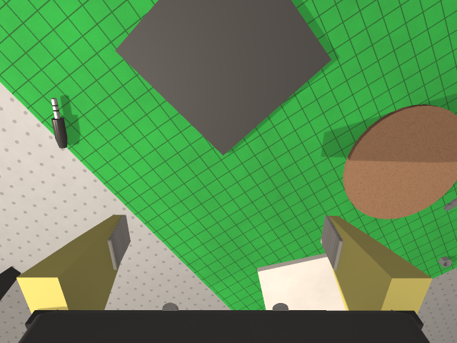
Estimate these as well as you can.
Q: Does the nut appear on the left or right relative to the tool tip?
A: I'd say right.
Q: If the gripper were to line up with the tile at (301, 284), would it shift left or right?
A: Easy: right.
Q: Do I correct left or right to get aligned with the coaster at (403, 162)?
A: My answer: right.
